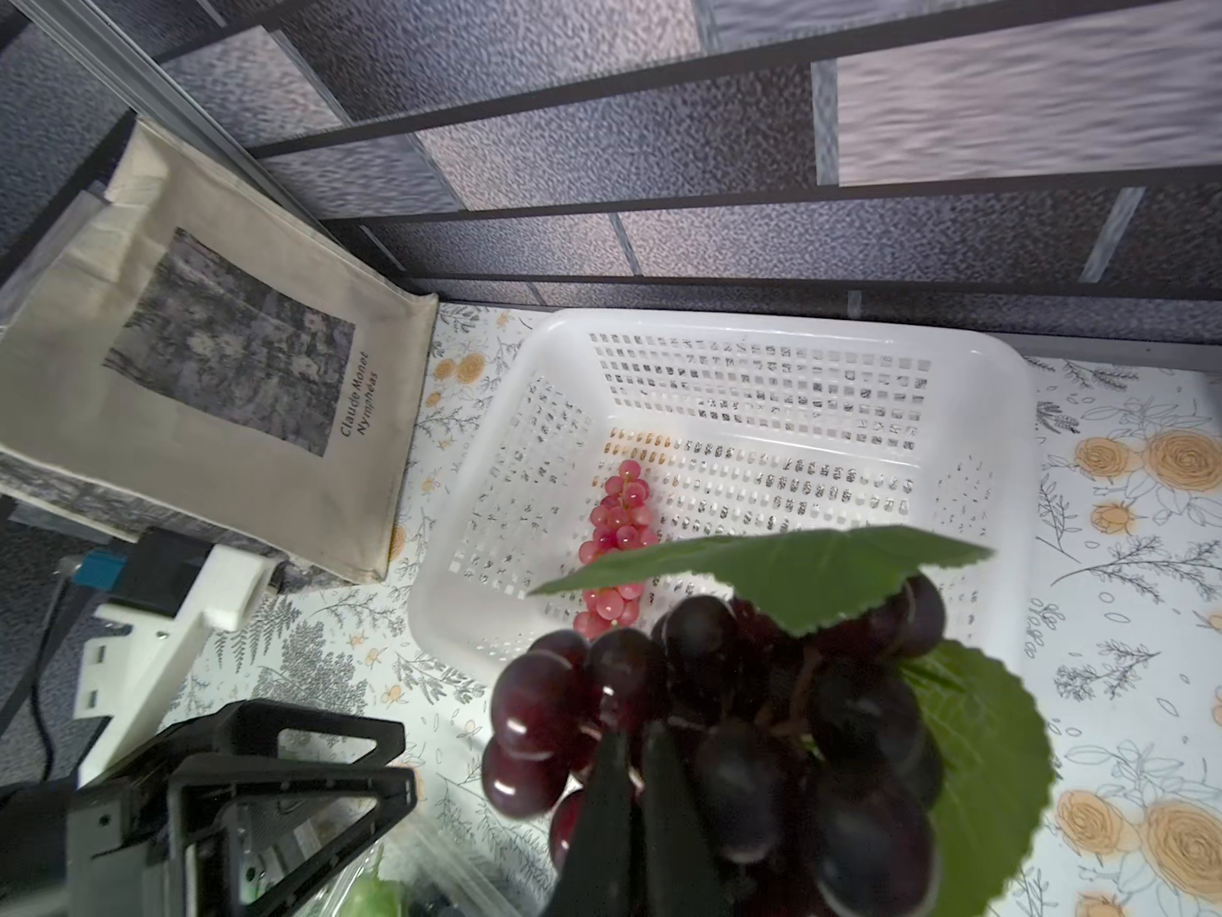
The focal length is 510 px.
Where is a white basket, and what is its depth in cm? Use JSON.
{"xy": [782, 425], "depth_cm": 40.5}
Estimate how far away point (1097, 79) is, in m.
0.272
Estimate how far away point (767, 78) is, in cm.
32.2
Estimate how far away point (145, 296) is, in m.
0.435
